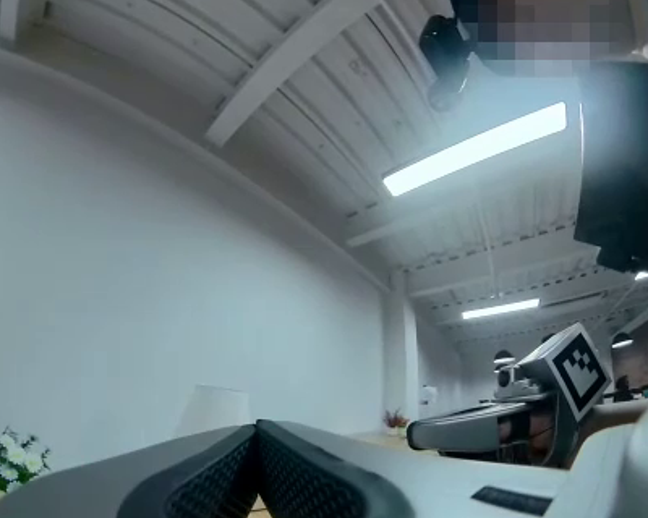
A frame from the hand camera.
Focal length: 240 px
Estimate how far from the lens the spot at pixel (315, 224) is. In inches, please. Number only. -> 71
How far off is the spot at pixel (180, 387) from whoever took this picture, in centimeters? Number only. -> 83
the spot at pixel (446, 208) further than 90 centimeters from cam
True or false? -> True
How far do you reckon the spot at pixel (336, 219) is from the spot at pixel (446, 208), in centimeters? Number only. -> 84
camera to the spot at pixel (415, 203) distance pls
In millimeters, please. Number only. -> 1825
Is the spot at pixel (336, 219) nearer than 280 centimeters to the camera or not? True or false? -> True
